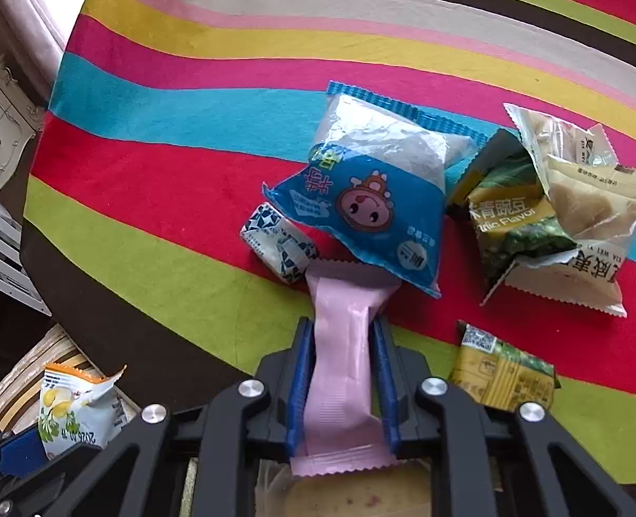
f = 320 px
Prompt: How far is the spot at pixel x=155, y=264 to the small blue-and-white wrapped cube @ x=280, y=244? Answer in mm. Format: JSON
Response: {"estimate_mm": 84}

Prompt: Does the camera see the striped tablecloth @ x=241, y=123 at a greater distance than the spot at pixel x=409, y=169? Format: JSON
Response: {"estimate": true}

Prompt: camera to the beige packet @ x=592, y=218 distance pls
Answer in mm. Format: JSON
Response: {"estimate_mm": 97}

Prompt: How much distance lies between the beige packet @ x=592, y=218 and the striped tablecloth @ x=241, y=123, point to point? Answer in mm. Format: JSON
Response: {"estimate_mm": 212}

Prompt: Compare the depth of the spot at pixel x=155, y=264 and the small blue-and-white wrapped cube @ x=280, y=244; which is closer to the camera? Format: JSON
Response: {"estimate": "small blue-and-white wrapped cube @ x=280, y=244"}

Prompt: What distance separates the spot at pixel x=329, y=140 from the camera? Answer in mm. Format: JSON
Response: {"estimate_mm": 121}

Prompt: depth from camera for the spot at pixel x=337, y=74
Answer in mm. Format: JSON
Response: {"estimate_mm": 207}

